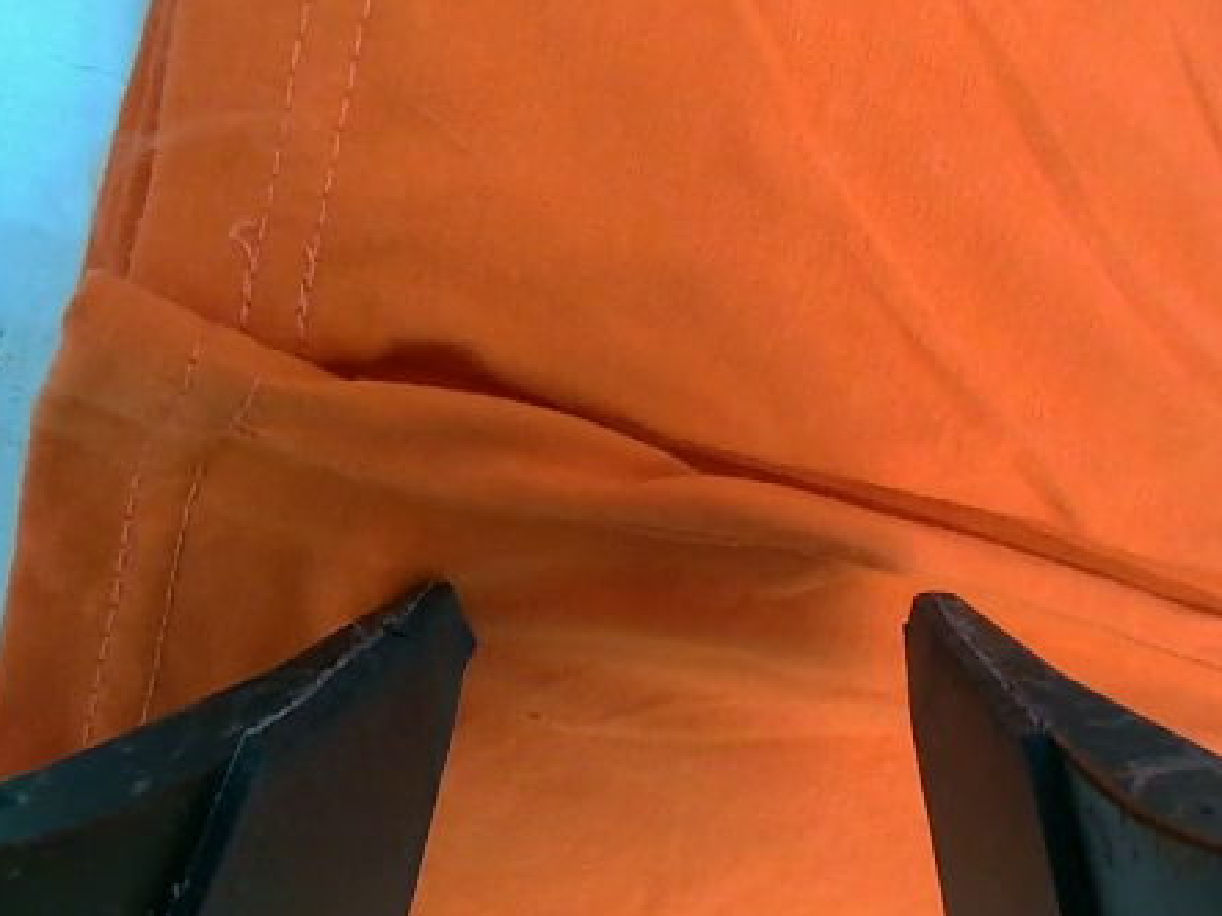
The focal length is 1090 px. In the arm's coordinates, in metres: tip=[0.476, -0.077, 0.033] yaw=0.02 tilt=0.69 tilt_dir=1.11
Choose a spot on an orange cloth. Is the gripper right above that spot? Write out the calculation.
Orange cloth: at (696, 241)
Spot straight below the gripper: (652, 587)
Offset right in the image ~ 0.006 m
Offset up in the image ~ 0.049 m
Image right, in the arm's axes = (cos(yaw), sin(yaw)) = (cos(0.02), sin(0.02)) = (1.000, 0.020)
Image up, in the arm's axes = (-sin(yaw), cos(yaw)) = (-0.020, 1.000)
Move = offset right * image right + offset up * image up = 0.006 * (1.000, 0.020) + 0.049 * (-0.020, 1.000) = (0.005, 0.049) m
Goal = tip + move = (0.476, -0.077) + (0.005, 0.049) = (0.481, -0.028) m
Length of the move = sqrt(0.005**2 + 0.049**2) = 0.049 m
Lined up (within 0.02 m)? 0.049 >= 0.02, so no
